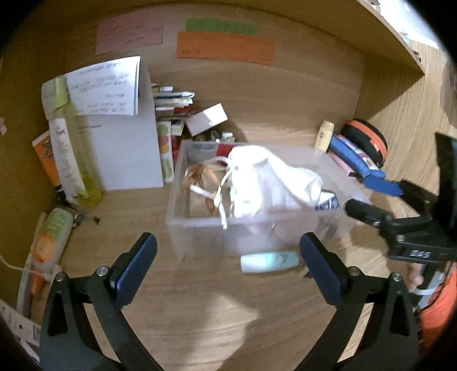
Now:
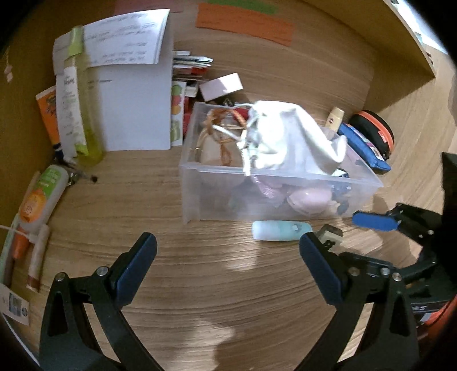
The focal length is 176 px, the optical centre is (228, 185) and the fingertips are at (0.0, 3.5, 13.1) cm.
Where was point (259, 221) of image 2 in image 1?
[247, 256]
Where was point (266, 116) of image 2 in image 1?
[239, 169]
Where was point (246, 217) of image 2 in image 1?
[235, 252]
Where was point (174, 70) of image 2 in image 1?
[157, 112]
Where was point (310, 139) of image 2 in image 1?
[284, 184]
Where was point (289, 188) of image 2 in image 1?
[273, 223]
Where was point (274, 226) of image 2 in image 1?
[261, 260]
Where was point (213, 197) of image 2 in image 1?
[201, 241]
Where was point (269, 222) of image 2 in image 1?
[255, 255]
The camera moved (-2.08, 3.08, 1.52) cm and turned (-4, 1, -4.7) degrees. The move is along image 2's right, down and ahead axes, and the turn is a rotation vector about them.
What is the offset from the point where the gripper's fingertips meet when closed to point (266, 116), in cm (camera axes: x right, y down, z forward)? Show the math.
Same point in image 1: (239, 169)
Lens distortion: too large to triangulate
Estimated depth ≈ 12.7 cm
Right of the camera ≈ 3.0 cm
Down from the camera ≈ -5.3 cm
Offset = (right, down, depth) − fingertips = (3.0, -5.3, 12.7) − (0.0, 3.5, 13.1) = (3.0, -8.8, -0.4) cm
Would closing now pinch that exact spot? no
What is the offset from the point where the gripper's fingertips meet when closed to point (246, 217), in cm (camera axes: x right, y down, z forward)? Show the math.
Same point in image 1: (235, 252)
Lens distortion: too large to triangulate
Estimated depth ≈ 18.9 cm
Right of the camera ≈ 1.9 cm
Down from the camera ≈ 3.6 cm
Offset = (right, down, depth) − fingertips = (1.9, 3.6, 18.9) − (0.0, 3.5, 13.1) = (1.9, 0.1, 5.8) cm
Would closing now pinch that exact spot? no
